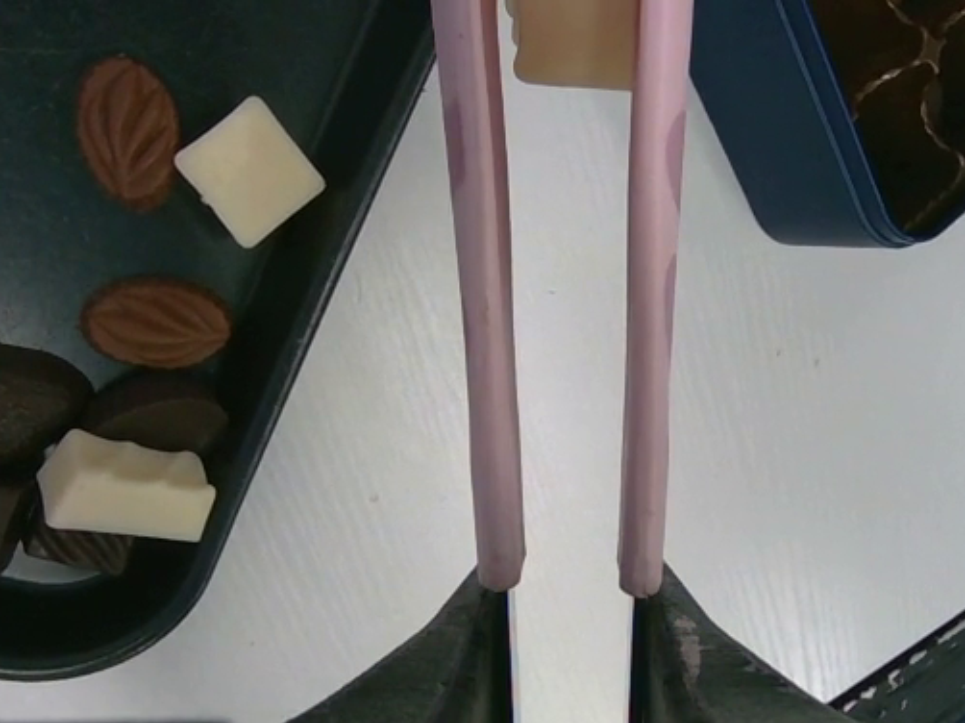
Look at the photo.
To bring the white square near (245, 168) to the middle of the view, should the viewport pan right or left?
left
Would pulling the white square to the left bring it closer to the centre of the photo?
no
